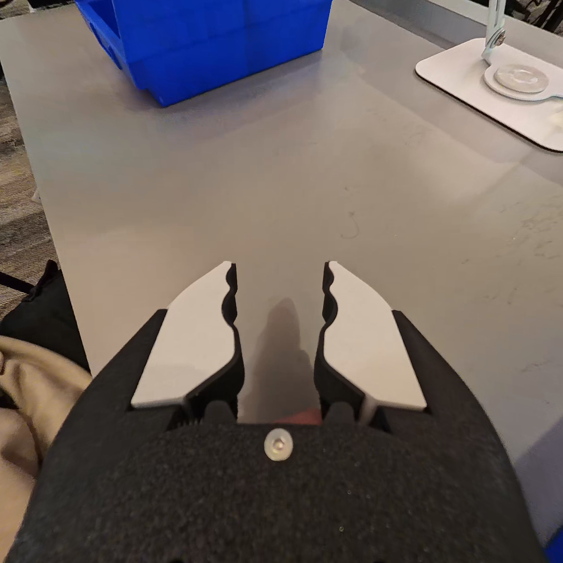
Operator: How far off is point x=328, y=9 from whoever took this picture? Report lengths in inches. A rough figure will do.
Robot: 13 in
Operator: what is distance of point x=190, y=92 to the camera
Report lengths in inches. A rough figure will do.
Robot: 12 in
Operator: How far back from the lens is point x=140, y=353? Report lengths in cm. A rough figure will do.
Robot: 7 cm
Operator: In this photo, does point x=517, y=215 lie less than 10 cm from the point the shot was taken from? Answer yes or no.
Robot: no
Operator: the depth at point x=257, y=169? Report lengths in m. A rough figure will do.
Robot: 0.25 m
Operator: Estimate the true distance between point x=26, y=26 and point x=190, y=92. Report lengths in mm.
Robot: 385 mm
